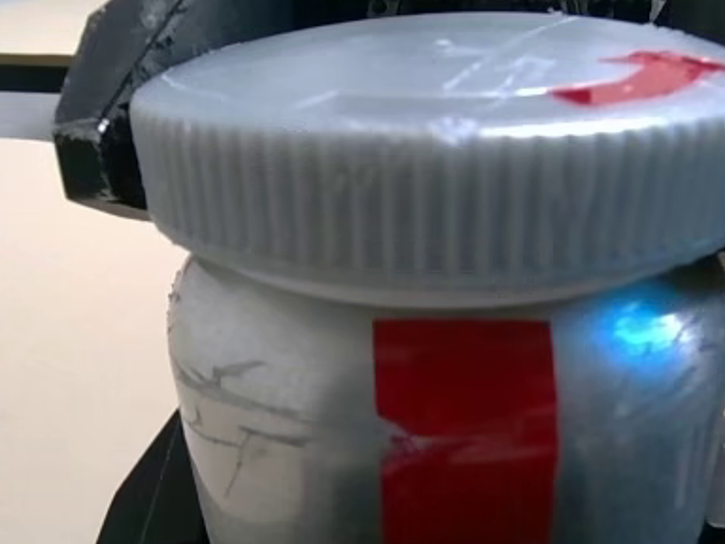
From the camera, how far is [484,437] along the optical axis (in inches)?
2.39

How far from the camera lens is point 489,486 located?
0.062m

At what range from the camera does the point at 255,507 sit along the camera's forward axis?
0.228 feet

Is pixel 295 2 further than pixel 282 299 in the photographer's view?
Yes

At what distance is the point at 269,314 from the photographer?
0.065 m

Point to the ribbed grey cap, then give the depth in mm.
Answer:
(457, 138), 54 mm

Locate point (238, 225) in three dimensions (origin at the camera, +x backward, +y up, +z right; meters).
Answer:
(-0.061, 0.004, -0.010)

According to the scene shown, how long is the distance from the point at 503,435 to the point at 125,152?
1.76 inches

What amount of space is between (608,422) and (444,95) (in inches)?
1.21

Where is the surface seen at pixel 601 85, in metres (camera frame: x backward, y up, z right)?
(-0.063, 0.015, 0.020)

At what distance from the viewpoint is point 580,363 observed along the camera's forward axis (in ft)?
0.201

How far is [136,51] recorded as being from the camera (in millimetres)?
85

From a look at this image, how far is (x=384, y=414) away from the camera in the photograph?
62 mm

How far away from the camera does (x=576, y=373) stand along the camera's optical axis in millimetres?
61

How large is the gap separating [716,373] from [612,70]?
0.029 m

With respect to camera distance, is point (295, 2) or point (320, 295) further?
point (295, 2)
